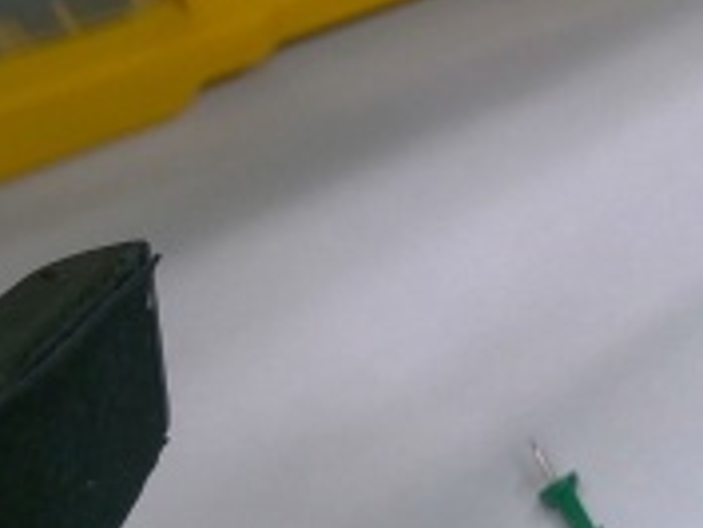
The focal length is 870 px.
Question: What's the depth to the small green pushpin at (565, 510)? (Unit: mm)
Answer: It's roughly 172 mm from the lens.

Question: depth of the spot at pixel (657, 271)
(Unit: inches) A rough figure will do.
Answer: Roughly 8 in from the viewpoint.

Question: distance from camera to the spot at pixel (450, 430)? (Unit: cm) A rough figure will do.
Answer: I'd say 18 cm.

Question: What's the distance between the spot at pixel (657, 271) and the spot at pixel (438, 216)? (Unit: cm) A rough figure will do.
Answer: Close to 6 cm.

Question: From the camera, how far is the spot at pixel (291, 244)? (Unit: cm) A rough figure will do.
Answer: Its depth is about 21 cm.

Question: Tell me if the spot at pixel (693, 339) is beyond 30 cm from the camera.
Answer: No.

